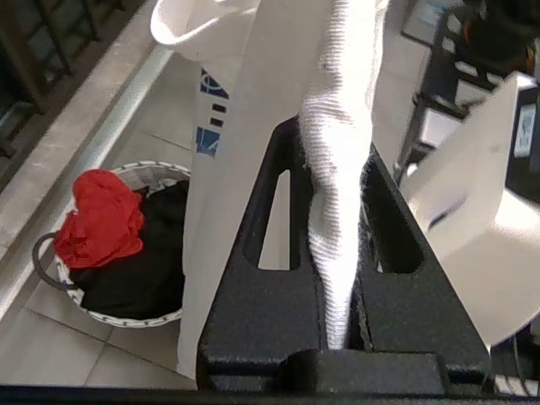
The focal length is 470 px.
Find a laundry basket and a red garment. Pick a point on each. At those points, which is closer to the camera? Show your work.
Laundry basket: pixel (145, 174), depth: about 104.4 cm
Red garment: pixel (97, 239), depth: about 92.3 cm
Comparison: 92.3 < 104.4
Answer: red garment
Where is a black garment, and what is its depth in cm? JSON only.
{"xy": [132, 288], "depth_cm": 93.0}
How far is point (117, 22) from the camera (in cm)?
122.2
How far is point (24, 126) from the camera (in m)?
1.053
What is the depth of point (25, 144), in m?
1.029
